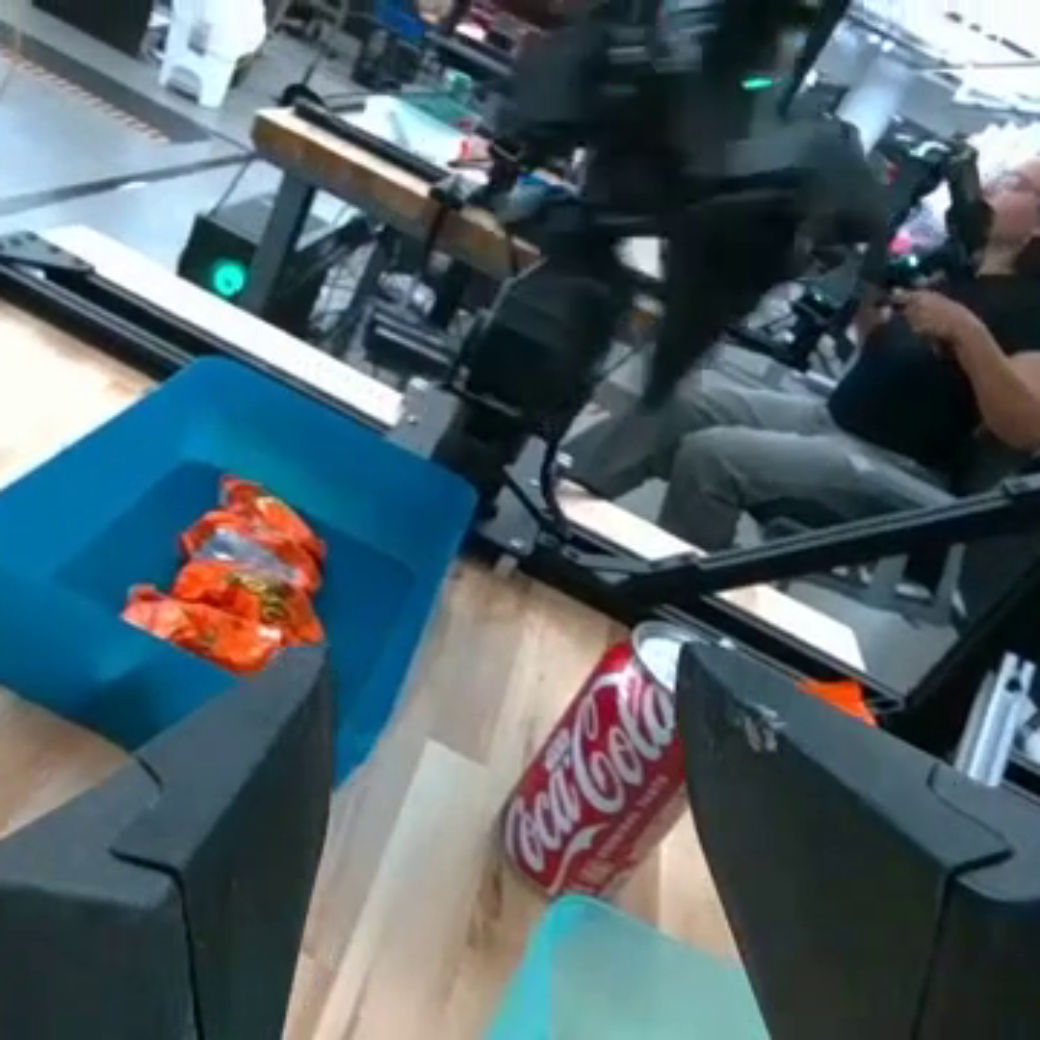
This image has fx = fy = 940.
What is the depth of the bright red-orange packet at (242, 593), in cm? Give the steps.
True size ≈ 7.4 cm
Opposite edges: (182, 570), (319, 624)
Apparent size = √((319 - 182)² + (624 - 570)²) = 147 px
Distance from the camera = focal length · true size / apparent size = 940 · 7.4 / 147 = 47.3 cm
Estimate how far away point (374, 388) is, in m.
0.809
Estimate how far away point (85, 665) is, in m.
0.369
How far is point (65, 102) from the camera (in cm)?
417.8
